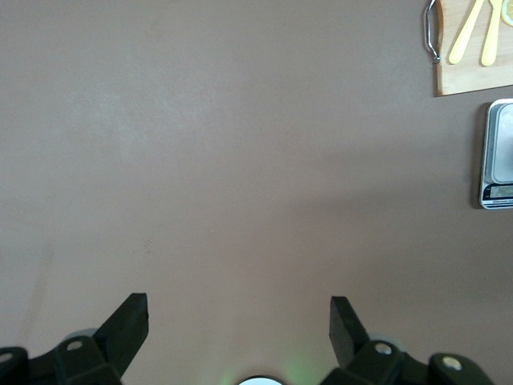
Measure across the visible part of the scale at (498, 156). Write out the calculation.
Real size: about 20.1 cm
Edge pixels: (496, 101), (496, 208)
Size in the image = 208 - 101 = 107 px
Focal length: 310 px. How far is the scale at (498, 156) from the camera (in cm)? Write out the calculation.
Depth = focal length * real size / size in the image = 310 * 20.1 / 107 = 58.2 cm
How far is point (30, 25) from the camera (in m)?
0.548
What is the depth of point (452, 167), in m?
0.599
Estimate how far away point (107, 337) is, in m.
0.116
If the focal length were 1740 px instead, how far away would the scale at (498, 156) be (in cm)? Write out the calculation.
Depth = focal length * real size / size in the image = 1740 * 20.1 / 107 = 326.9 cm
